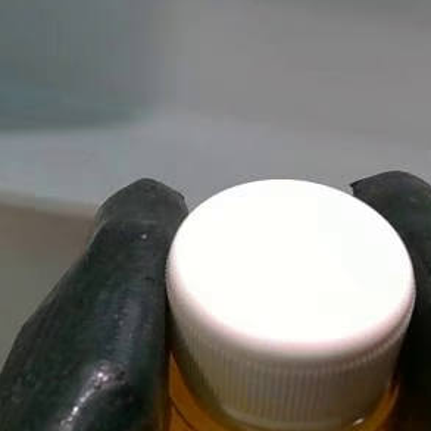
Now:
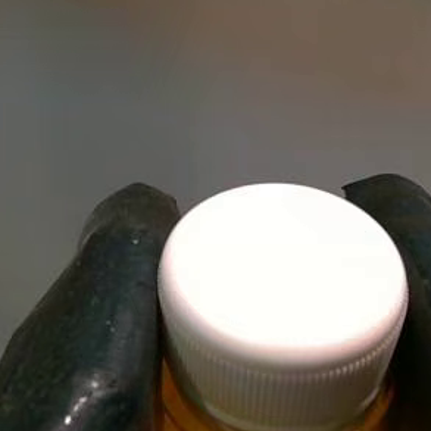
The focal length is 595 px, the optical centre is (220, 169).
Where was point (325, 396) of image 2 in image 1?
on the gripper
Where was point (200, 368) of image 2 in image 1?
on the gripper
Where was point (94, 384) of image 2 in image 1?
on the gripper
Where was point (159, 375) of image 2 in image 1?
on the gripper
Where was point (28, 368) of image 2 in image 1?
on the gripper
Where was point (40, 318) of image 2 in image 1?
on the gripper
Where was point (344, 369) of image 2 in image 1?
on the gripper
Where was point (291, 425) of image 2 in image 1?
on the gripper
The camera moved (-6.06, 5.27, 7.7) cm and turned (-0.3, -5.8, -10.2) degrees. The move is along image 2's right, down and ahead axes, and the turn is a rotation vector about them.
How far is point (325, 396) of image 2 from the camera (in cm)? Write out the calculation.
Match in image 1: it moves with the camera, so can't triangulate
Estimated depth ≈ 6.0 cm
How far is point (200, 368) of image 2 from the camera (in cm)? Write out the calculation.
Match in image 1: it moves with the camera, so can't triangulate
Estimated depth ≈ 6.2 cm
